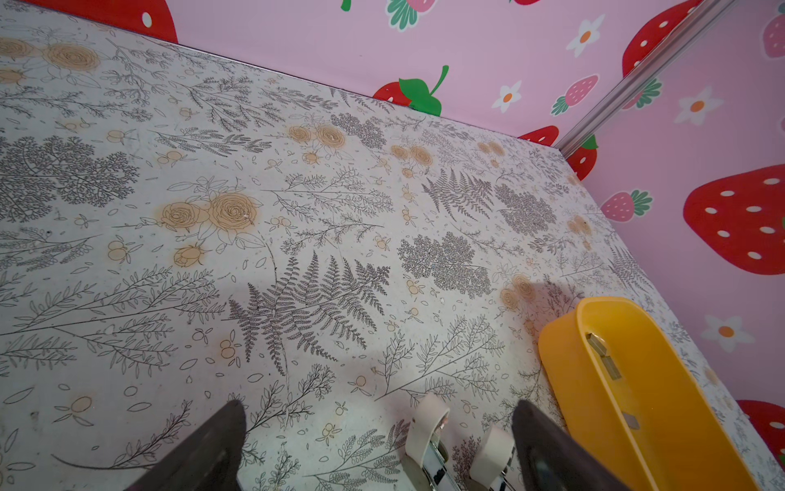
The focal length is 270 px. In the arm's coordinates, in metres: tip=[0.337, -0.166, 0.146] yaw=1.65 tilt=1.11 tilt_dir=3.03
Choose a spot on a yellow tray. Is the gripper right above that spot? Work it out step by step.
Yellow tray: pixel (564, 365)
Spot straight below the gripper: (308, 441)
Gap right in the image: about 0.256 m
Gap up in the image: about 0.065 m
Image right, in the arm's axes = (cos(yaw), sin(yaw)) = (cos(1.65), sin(1.65)) = (-0.079, 0.997)
Image up, in the arm's axes = (-sin(yaw), cos(yaw)) = (-0.997, -0.079)
Move = gap right * image right + gap up * image up = 0.256 * (-0.079, 0.997) + 0.065 * (-0.997, -0.079) = (-0.085, 0.250) m
Target = tip + move = (0.337, -0.166) + (-0.085, 0.250) = (0.252, 0.084) m
Length of the move = sqrt((-0.085)^2 + 0.250^2) = 0.264 m
Lined up (within 0.02 m)? 0.264 >= 0.02, so no
